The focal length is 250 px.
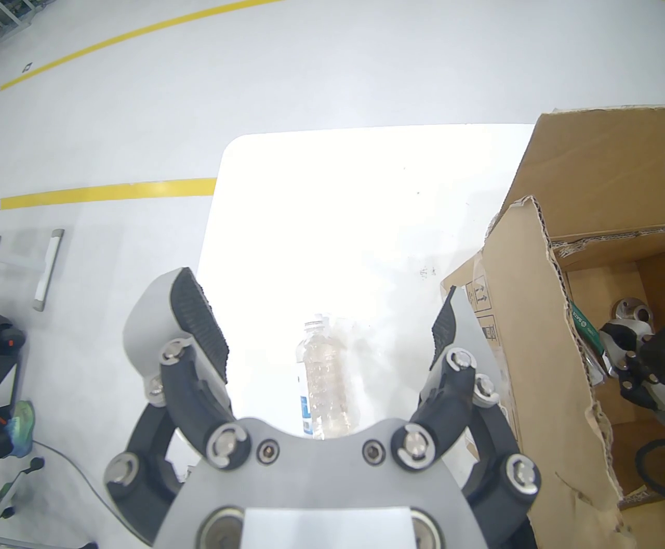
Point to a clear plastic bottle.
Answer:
(322, 386)

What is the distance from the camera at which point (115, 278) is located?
1.22 meters

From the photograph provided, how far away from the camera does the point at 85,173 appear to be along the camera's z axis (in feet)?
4.70

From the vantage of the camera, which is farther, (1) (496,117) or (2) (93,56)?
(2) (93,56)

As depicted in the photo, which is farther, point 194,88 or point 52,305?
point 194,88

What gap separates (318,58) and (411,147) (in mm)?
1332

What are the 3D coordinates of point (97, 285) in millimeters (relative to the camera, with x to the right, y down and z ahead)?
(-1182, 40, 1232)

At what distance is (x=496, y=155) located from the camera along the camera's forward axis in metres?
0.41

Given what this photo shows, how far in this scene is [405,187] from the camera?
42.8cm

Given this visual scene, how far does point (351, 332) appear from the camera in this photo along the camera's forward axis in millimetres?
389

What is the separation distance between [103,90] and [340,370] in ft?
8.18

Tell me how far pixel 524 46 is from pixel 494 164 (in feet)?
4.75

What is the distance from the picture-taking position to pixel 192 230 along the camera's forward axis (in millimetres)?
1206

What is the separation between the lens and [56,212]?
55.29 inches

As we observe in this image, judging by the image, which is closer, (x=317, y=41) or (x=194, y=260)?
(x=194, y=260)

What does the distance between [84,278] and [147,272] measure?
41.7 cm

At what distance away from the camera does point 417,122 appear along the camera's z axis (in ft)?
3.73

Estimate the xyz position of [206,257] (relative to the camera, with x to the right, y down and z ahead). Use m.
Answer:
(-0.222, -0.038, 0.463)
